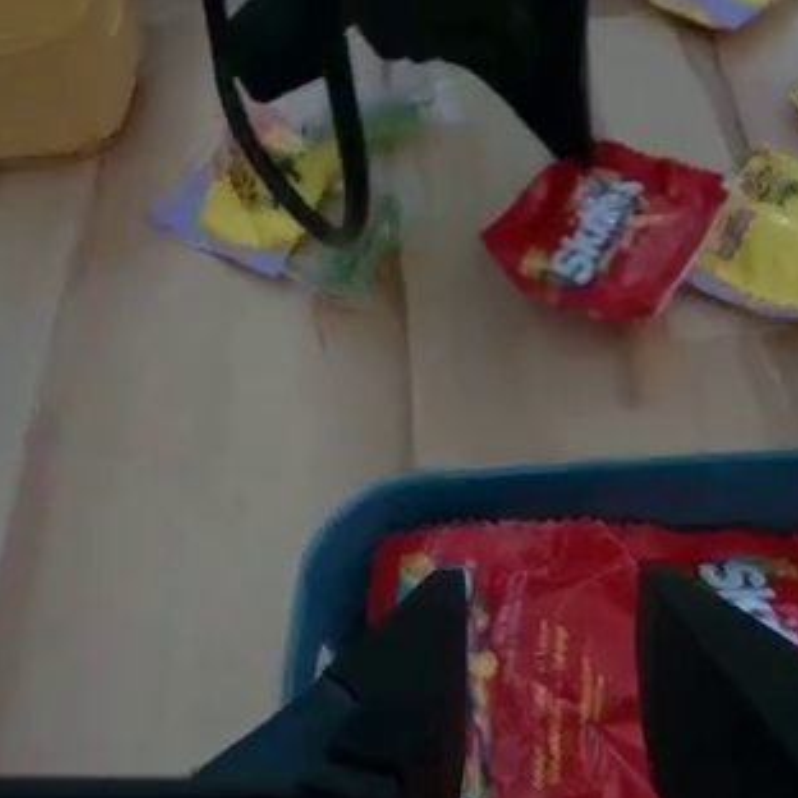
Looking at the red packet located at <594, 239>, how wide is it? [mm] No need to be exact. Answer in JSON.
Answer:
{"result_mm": 65}
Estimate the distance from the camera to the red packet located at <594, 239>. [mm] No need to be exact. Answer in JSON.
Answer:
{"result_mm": 285}
